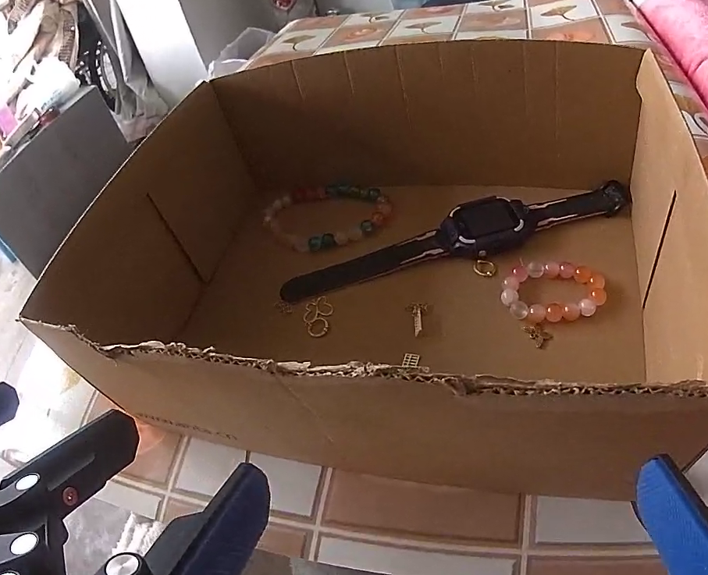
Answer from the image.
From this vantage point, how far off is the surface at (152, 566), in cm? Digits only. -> 7.0
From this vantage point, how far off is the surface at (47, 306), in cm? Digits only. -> 21.4
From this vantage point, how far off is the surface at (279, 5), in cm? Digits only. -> 176.7
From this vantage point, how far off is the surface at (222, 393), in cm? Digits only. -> 17.1
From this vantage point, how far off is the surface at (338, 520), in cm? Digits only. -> 20.7
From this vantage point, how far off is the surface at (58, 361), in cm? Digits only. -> 34.2
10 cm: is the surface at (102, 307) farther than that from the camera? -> Yep.
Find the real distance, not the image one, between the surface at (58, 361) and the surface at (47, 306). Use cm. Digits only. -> 16.2
